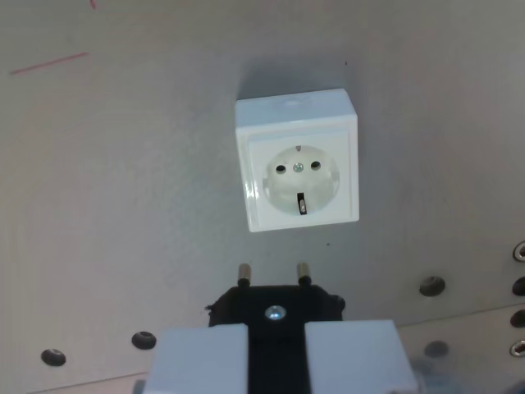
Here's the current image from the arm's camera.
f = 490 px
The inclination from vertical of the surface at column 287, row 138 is 75°.
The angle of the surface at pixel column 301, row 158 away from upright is 68°.
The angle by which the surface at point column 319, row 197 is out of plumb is 27°.
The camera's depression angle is 64°.
